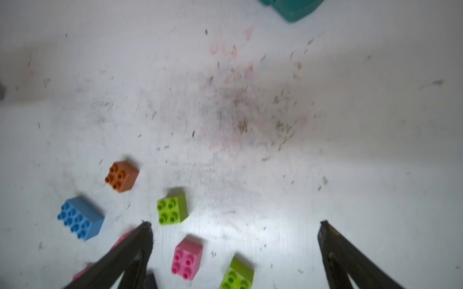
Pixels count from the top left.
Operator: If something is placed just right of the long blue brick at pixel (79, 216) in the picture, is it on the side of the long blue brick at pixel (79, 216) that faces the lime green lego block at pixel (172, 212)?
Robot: yes
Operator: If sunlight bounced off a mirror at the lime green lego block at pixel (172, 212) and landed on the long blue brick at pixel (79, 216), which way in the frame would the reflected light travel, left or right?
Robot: left
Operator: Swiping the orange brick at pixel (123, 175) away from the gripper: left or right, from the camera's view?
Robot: left
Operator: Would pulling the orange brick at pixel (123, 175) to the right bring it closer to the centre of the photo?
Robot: yes
